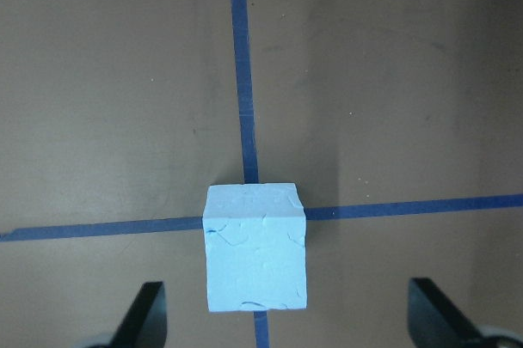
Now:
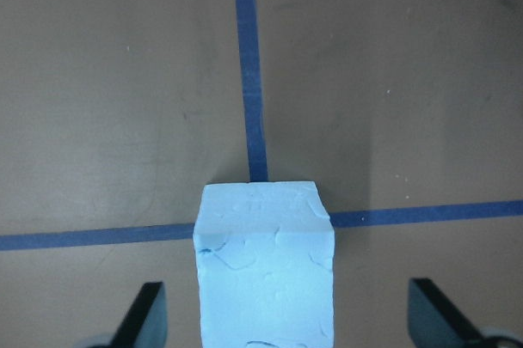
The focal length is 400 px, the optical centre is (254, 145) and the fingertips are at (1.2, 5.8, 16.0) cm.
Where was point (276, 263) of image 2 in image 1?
[263, 240]
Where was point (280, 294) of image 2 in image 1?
[267, 264]
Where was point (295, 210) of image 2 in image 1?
[278, 202]
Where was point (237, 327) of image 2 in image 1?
[234, 291]
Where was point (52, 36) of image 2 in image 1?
[94, 70]
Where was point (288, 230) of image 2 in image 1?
[272, 216]
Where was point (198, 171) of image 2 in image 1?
[204, 175]
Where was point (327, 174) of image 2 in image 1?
[305, 177]
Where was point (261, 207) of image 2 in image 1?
[253, 201]
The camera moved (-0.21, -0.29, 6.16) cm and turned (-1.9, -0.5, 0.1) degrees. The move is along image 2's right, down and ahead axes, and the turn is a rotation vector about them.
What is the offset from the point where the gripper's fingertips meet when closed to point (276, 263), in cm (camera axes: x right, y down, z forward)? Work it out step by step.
Match in image 1: (263, 240)
Lens distortion: small
With the camera's turn undone = (263, 240) rotated by (1.9, 0.5, -0.1) degrees = (267, 226)
Shift in y = 226 − 263 = -37 px
Pixels from centre = 226 − 145 = 81 px
Depth = (focal length × move down − pixels from centre × move ahead) / shift = (400 × (-0.29) − 81 × 6.16) / (-37) = (-116 − 498.96) / (-37) = -614.96 / (-37) = 16.6 cm
Right of the camera = (x − centre x) × depth / focal length = (276 − 254) × 16.6 / 400 = 0.9 cm
Down from the camera = (y − centre y) × depth / focal length = (263 − 145) × 16.6 / 400 = 4.9 cm
From the fingertips = (right, down, depth) − fingertips = (0.9, 4.9, 16.6) − (1.2, 5.8, 16.0) = (-0.3, -0.9, 0.6) cm
Between the fingers? maybe
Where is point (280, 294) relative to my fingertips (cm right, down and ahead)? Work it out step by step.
Match in image 1: (267, 264)
Lens distortion: small
With the camera's turn undone = (267, 264) rotated by (1.9, 0.5, -0.1) degrees = (271, 250)
Shift in y = 250 − 294 = -44 px
Pixels from centre = 250 − 145 = 105 px
Depth = (focal length × move down − pixels from centre × move ahead) / shift = (400 × (-0.29) − 105 × 6.16) / (-44) = (-116 − 646.8) / (-44) = -762.8 / (-44) = 17.3 cm
Right of the camera = (x − centre x) × depth / focal length = (280 − 254) × 17.3 / 400 = 1.1 cm
Down from the camera = (y − centre y) × depth / focal length = (294 − 145) × 17.3 / 400 = 6.4 cm
From the fingertips = (right, down, depth) − fingertips = (1.1, 6.4, 17.3) − (1.2, 5.8, 16.0) = (-0.1, 0.6, 1.3) cm
Between the fingers? maybe
